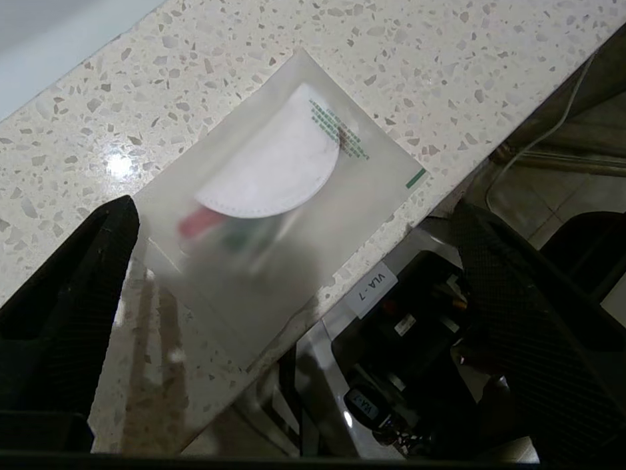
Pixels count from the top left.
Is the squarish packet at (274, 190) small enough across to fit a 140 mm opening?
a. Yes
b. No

a

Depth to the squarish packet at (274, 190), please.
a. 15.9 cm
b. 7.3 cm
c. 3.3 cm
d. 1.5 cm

a

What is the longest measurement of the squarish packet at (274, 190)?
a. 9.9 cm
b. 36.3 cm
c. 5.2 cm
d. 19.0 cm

a

